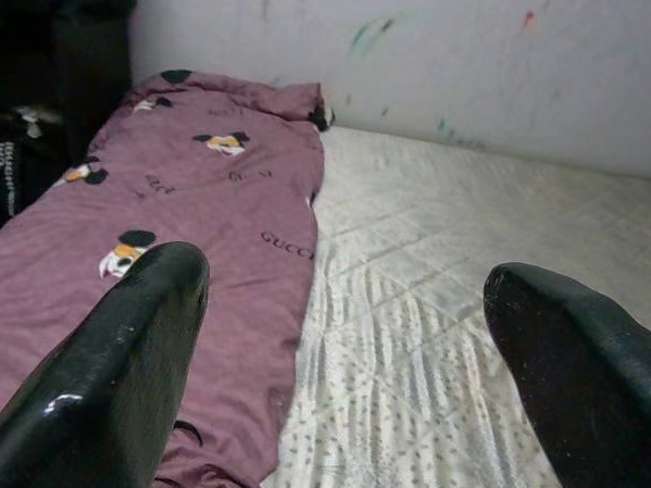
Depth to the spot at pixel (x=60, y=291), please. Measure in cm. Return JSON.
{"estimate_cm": 58.2}

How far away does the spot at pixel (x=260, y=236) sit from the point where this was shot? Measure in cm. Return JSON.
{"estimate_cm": 75.5}

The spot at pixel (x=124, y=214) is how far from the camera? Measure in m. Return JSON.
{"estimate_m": 0.763}

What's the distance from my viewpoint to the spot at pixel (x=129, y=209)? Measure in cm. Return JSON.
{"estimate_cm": 77.8}

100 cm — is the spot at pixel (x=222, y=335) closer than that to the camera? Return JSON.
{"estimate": true}

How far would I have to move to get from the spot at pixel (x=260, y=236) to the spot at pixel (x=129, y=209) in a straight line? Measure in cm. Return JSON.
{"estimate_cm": 24.0}

